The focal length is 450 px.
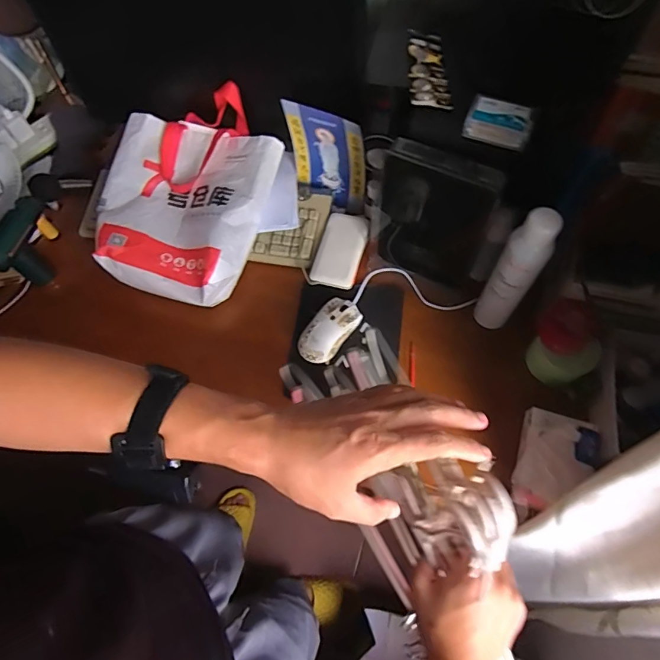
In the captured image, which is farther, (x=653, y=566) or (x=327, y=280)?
(x=327, y=280)

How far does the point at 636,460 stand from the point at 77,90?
1231 mm

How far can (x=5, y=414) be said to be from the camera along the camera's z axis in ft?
0.959

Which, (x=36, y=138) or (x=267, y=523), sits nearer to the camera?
(x=36, y=138)

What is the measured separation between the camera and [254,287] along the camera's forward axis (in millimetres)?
798

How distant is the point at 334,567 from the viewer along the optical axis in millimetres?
1324

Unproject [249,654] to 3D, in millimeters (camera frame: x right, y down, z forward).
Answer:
(-95, 385, 527)

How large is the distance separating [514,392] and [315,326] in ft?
1.090

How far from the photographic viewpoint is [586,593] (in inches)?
22.73

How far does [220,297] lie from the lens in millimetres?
760

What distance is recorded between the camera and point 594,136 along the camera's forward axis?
60.6cm

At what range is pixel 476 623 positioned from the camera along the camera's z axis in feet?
1.218

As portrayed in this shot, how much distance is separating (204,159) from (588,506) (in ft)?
2.577

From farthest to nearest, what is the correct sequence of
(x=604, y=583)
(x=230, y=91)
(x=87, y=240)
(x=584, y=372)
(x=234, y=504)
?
(x=234, y=504), (x=87, y=240), (x=230, y=91), (x=584, y=372), (x=604, y=583)

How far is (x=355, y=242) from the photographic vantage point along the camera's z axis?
2.520 feet

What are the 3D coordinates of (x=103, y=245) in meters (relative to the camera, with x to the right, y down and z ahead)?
(-0.367, -0.137, 0.723)

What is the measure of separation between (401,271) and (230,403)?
20.04 inches

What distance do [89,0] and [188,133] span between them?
0.866 feet

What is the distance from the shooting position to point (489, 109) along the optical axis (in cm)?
57.7

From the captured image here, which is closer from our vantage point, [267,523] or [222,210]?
[222,210]

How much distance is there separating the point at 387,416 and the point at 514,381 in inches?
17.90

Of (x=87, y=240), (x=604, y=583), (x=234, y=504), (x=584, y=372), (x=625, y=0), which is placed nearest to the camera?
(x=625, y=0)

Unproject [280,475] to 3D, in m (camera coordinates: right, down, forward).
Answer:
(-0.035, 0.104, 0.318)
